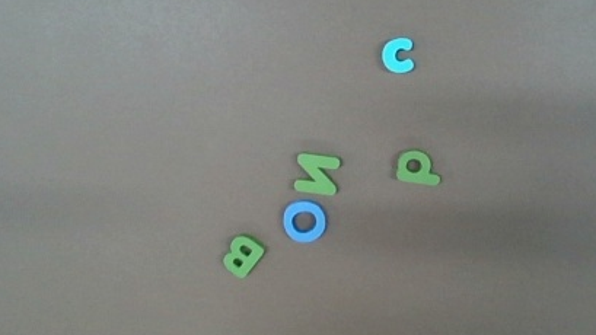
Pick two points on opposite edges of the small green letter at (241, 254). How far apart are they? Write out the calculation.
Physical size ≈ 3.3 cm
Opposite edges: (229, 271), (254, 239)
Size in pixels = √((254 - 229)² + (271 - 239)²) = 41 px
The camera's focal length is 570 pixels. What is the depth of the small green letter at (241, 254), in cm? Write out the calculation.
Depth = focal length × physical size / size in pixels = 570 × 3.3 / 41 = 45.9 cm
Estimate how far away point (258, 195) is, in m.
0.438
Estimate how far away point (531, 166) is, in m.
0.431
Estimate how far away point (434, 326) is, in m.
0.458
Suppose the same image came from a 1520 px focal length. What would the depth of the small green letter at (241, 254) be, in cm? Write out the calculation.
Depth = focal length × physical size / size in pixels = 1520 × 3.3 / 41 = 122.3 cm
